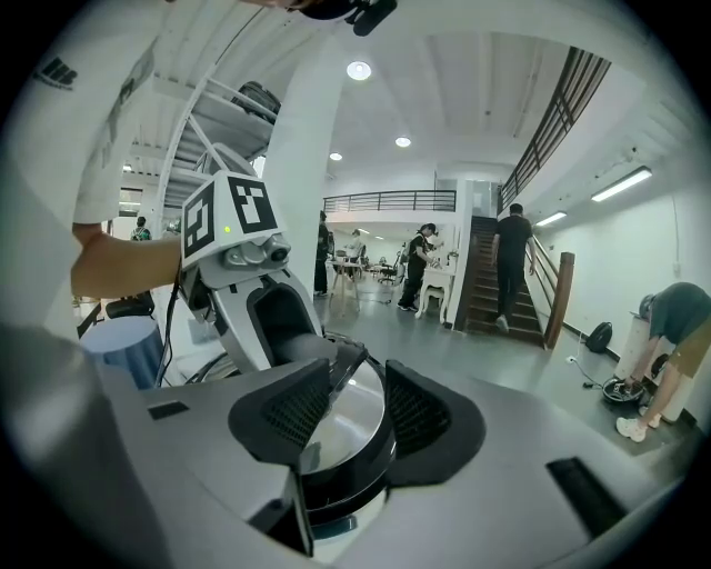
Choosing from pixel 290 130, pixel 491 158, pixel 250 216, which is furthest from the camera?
pixel 491 158

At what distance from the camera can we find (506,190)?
3.946 metres

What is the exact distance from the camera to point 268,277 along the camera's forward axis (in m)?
0.166

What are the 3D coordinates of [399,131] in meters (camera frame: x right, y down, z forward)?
(1.537, -5.423, 5.010)

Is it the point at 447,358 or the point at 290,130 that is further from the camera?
the point at 447,358

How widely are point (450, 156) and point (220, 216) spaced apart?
791.8cm

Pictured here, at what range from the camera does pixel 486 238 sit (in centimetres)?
384.0

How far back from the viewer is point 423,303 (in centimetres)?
259.5

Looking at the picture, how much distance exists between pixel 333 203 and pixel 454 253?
21.605 feet

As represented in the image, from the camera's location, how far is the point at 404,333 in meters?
1.993

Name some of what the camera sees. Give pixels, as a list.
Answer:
- pressure cooker (338, 472)

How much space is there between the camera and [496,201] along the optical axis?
4966 mm

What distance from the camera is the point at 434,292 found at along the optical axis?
2634 millimetres

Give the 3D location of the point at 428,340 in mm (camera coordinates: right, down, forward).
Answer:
(827, 744, 1831)

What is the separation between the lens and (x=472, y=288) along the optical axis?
6.435 ft

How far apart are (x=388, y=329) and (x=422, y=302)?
80.3 centimetres

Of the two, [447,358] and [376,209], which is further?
[376,209]

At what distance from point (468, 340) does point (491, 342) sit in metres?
0.328
